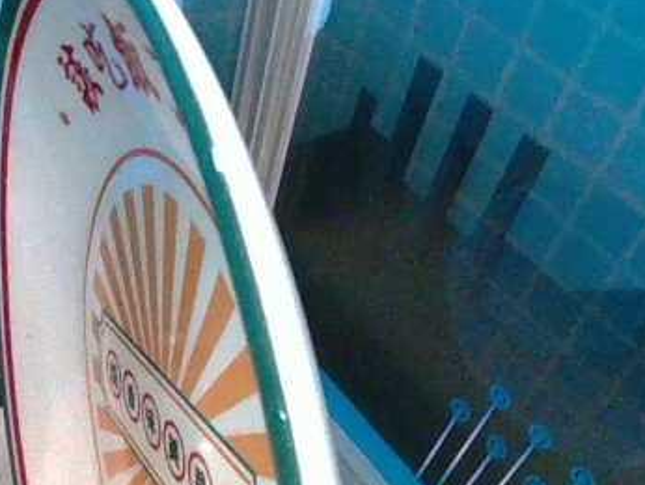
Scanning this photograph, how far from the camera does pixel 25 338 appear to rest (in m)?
0.219

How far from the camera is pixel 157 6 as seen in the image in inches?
3.34

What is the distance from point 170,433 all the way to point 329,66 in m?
0.406

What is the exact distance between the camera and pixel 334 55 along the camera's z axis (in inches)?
20.39

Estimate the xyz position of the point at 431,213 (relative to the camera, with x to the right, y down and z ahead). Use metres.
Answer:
(0.073, -0.019, 0.492)

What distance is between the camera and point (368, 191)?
21.12 inches

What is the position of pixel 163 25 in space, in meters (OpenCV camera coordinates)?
(-0.018, -0.024, 0.083)

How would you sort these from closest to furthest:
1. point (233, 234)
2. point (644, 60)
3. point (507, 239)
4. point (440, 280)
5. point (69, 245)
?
point (233, 234) → point (69, 245) → point (644, 60) → point (507, 239) → point (440, 280)

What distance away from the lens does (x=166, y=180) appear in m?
0.140

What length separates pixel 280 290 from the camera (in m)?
0.069

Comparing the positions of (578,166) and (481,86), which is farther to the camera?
(481,86)

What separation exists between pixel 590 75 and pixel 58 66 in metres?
0.292

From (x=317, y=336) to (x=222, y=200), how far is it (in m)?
0.581

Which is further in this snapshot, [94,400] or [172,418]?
[94,400]

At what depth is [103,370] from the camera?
0.193m

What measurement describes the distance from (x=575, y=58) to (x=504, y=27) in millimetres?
47

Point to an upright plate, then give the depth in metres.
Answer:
(148, 282), 0.158 metres

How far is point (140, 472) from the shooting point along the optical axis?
18.0 cm
